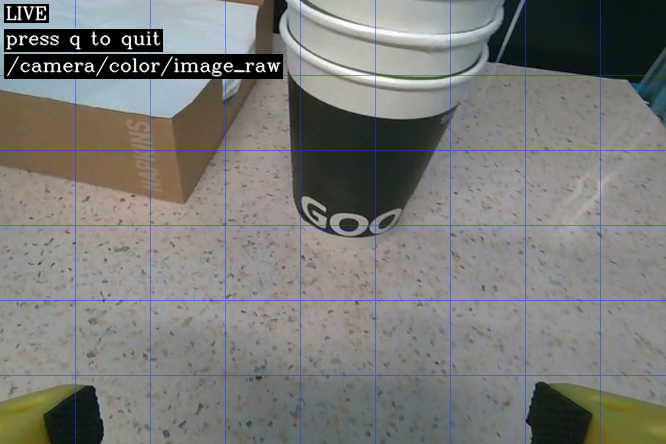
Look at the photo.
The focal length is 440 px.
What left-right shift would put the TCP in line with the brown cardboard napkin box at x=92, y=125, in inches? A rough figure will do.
left: 5
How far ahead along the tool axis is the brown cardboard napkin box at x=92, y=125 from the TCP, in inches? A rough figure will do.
6
